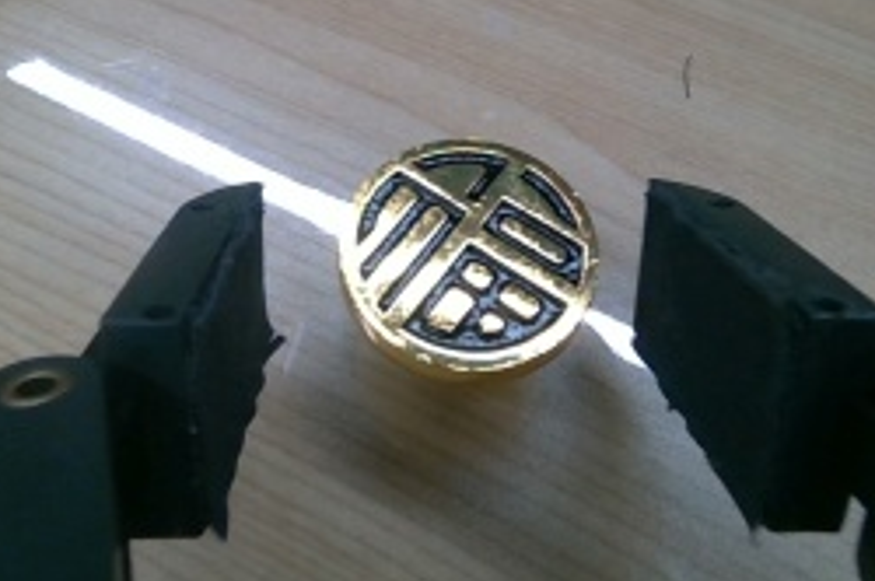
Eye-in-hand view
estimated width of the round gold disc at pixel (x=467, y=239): 3.2cm.
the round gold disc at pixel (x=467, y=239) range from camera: 9.7cm.
